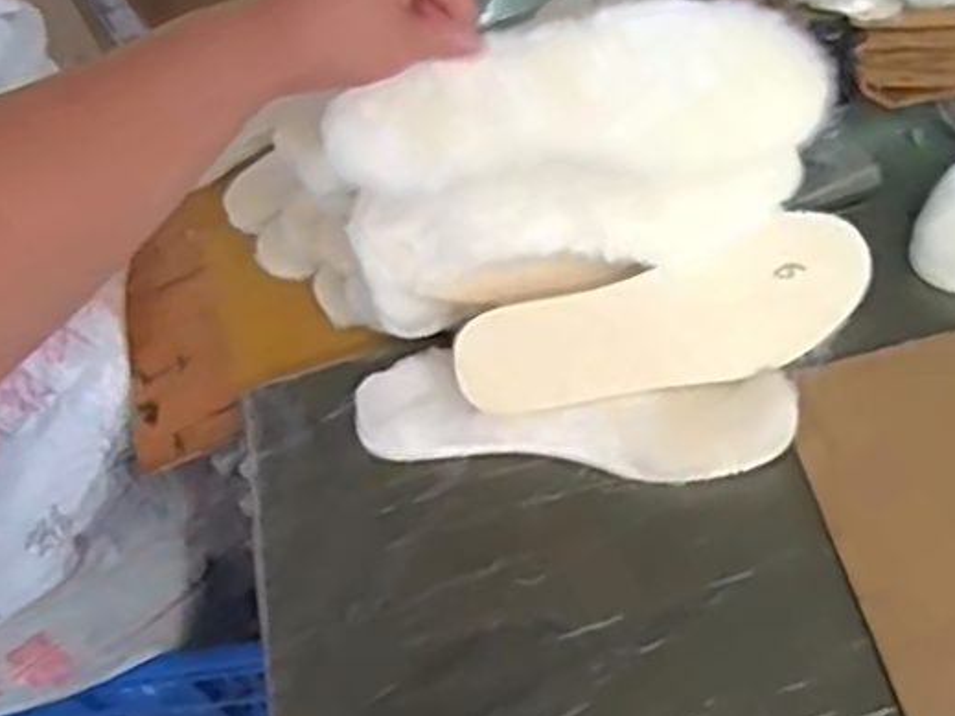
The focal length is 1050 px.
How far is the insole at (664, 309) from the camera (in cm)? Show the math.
Edge pixels: (463, 397), (872, 260)
True span ≈ 27.4 cm
Span in the image = √((872 - 463)² + (397 - 260)²) = 431 px
Depth = focal length × true span / span in the image = 1050 × 27.4 / 431 = 66.8 cm
